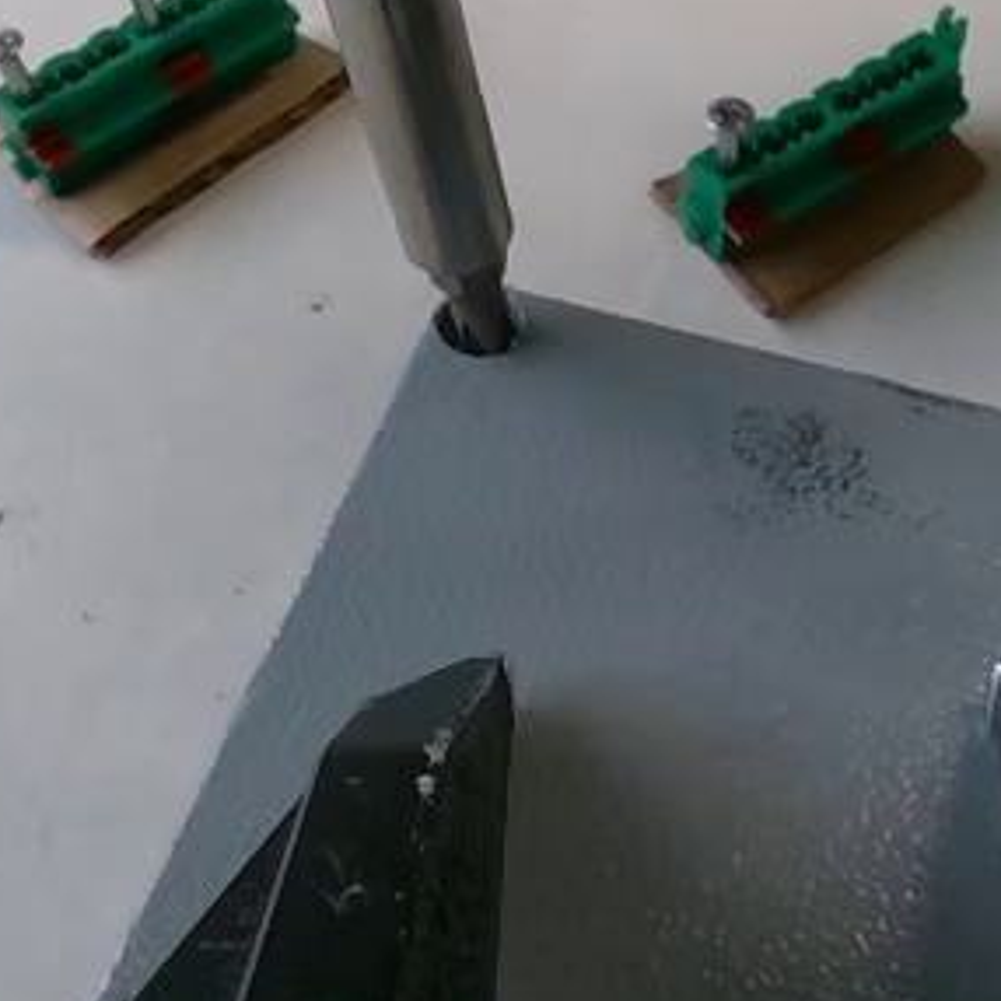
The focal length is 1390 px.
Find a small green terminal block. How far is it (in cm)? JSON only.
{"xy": [803, 159], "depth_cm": 18.9}
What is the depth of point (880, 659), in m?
0.10
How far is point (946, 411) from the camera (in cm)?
11.4
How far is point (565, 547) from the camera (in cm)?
10.9
